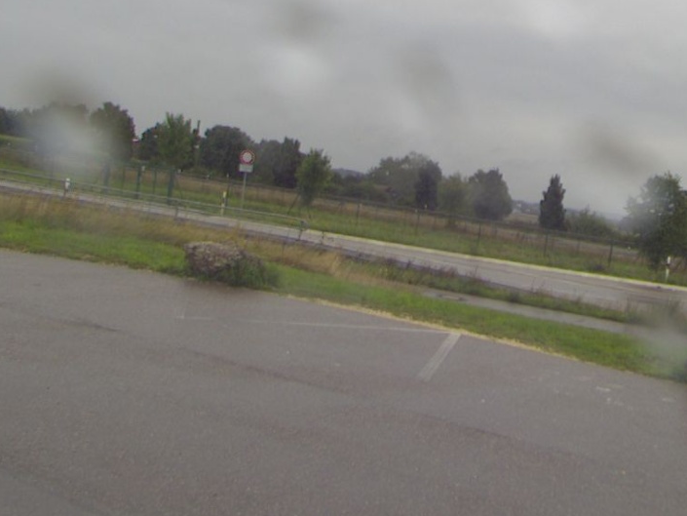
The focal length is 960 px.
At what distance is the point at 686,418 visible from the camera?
7631 mm

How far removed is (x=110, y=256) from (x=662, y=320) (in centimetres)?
1430

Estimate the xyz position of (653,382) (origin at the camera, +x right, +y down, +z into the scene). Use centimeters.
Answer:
(304, 117, 919)

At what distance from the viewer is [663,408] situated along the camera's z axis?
315 inches

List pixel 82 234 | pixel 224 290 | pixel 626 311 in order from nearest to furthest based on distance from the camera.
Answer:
pixel 224 290 → pixel 82 234 → pixel 626 311

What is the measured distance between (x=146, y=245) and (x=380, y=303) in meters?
4.86

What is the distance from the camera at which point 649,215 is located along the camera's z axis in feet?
143

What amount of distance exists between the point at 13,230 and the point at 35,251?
6.09ft

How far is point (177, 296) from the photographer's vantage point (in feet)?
37.6

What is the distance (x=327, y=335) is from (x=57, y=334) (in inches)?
108

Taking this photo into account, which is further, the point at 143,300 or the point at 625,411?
the point at 143,300

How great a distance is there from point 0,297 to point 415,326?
14.1 feet

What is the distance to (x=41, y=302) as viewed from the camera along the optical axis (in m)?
9.98

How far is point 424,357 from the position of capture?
9.21 meters

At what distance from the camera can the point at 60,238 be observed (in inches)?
603

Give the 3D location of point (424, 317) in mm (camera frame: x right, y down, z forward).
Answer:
(1018, 701, 11849)

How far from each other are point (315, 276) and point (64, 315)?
5.75 meters

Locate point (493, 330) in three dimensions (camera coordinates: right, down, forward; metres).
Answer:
(1.83, 0.83, 11.50)

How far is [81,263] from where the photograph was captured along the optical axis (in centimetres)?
1316

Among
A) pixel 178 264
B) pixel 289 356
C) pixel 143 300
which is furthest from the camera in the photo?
pixel 178 264

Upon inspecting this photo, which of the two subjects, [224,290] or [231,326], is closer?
[231,326]

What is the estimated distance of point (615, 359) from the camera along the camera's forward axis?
1022 centimetres

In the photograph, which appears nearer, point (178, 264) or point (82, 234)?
point (178, 264)
